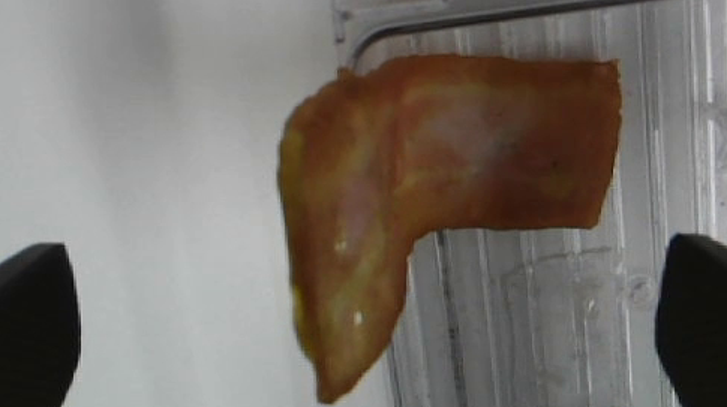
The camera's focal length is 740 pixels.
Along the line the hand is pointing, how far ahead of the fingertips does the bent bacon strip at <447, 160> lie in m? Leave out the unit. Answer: 0.058
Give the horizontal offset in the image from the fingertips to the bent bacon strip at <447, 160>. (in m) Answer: 0.020 right
